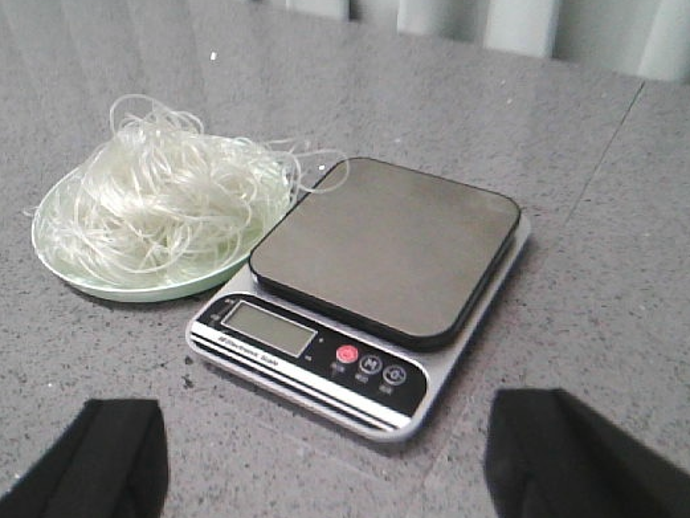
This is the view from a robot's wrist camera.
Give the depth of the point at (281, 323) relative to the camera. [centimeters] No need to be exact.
38 centimetres, roughly.

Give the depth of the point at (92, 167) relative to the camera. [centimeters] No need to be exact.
44 centimetres, roughly.

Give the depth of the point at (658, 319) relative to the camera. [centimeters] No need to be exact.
41 centimetres, roughly.

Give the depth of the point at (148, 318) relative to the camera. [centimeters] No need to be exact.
41 centimetres, roughly.

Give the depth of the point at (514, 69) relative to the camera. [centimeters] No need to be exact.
65 centimetres, roughly.

